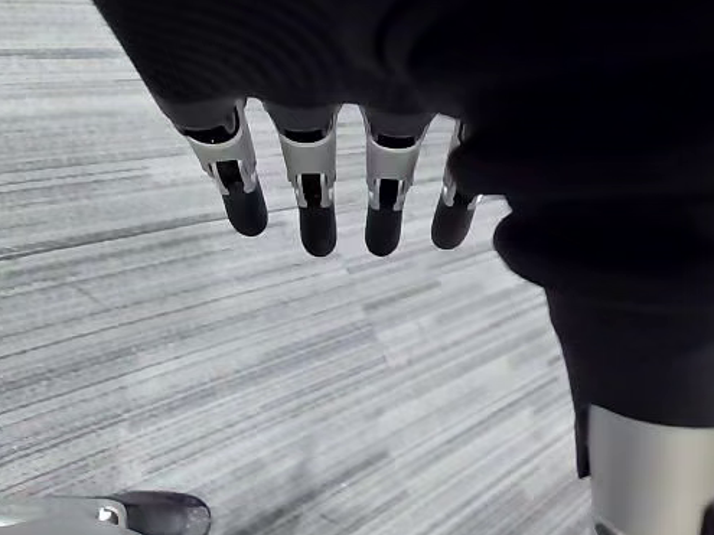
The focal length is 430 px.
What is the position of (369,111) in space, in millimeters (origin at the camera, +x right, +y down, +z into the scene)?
(3, -30, 90)

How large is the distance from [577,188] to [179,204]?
71.7 cm

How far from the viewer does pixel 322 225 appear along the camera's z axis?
6.77 inches

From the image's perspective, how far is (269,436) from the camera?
615mm

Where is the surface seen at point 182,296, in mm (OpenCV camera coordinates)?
(-245, 43, 650)

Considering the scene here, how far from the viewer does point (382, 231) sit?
0.545 feet

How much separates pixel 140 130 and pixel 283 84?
29.31 inches

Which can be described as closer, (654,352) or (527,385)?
(654,352)

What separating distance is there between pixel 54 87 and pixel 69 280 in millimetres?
298

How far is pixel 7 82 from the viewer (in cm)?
68.1

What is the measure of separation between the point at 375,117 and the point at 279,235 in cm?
66.7

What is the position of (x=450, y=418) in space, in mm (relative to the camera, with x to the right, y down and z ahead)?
(166, 268, 736)

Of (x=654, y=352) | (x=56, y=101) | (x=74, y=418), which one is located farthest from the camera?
(x=56, y=101)

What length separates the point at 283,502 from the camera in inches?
23.12

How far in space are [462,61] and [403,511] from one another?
71.4 cm

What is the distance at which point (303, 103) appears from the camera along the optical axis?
0.08 meters

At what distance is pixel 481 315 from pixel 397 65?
0.84 metres

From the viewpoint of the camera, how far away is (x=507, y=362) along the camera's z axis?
2.742ft

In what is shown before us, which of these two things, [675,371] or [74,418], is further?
[74,418]

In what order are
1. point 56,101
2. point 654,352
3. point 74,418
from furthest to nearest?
point 56,101
point 74,418
point 654,352

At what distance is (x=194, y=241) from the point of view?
68.8 centimetres

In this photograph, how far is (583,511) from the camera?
30.15 inches

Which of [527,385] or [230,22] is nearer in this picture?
[230,22]
